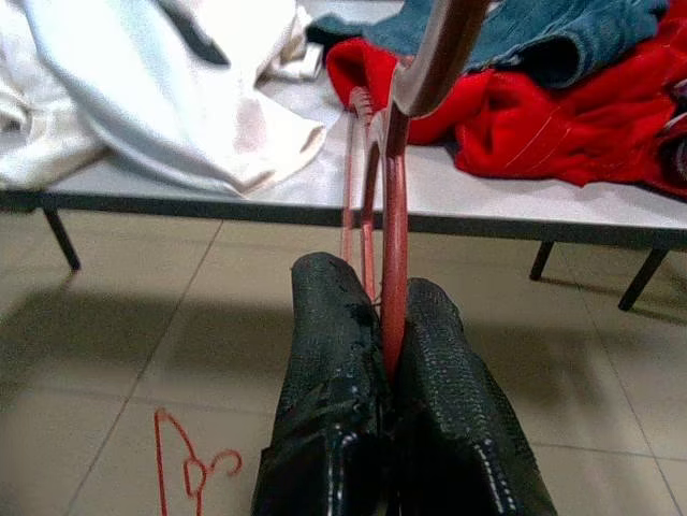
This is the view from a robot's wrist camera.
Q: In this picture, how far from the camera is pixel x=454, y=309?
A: approx. 79 mm
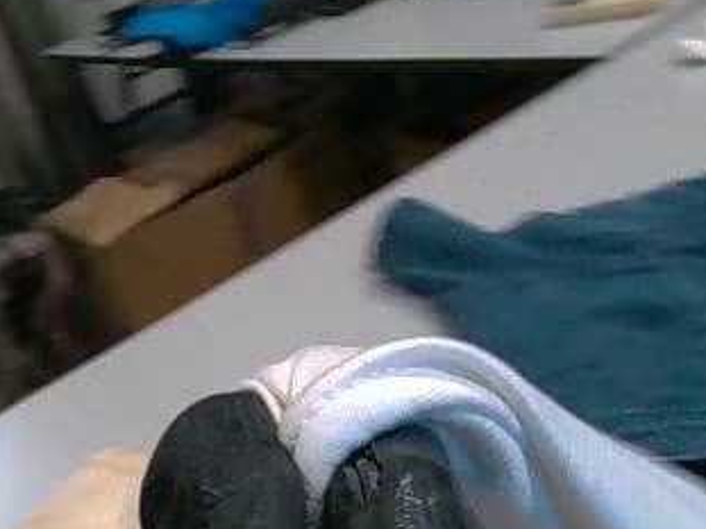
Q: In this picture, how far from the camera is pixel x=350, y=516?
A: approx. 72 mm
